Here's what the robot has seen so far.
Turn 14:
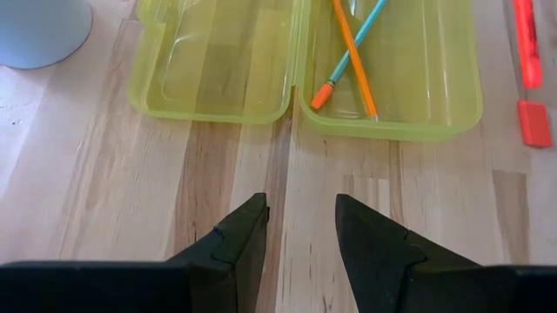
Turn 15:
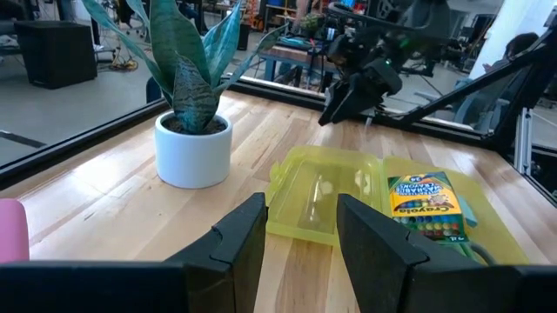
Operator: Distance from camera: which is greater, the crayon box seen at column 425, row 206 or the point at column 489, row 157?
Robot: The point at column 489, row 157.
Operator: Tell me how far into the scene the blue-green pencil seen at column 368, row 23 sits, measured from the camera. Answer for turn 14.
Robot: Roughly 27.7 cm.
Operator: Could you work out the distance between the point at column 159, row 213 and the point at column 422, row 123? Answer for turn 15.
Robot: Roughly 64.2 cm.
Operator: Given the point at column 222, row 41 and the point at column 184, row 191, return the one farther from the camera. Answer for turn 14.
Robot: The point at column 222, row 41.
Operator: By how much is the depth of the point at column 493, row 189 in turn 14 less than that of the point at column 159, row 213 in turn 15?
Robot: 7.0 cm.
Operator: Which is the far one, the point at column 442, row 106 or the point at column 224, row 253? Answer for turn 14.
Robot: The point at column 442, row 106.
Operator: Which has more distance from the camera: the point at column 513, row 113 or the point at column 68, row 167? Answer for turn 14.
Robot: The point at column 513, row 113.
